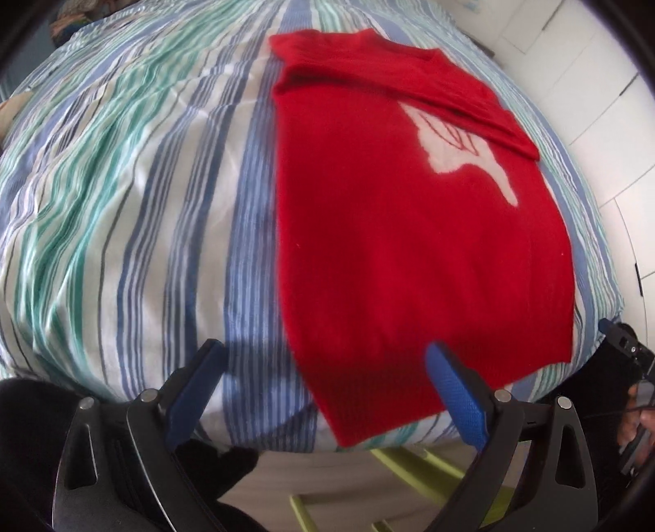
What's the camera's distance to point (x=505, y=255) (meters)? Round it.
0.16 m

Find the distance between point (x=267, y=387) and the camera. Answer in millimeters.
109 mm

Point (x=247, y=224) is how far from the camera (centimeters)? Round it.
13 cm

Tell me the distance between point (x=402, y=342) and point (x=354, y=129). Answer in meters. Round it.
0.15 m

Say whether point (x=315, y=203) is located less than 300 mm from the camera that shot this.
Yes

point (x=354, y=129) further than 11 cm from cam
Yes

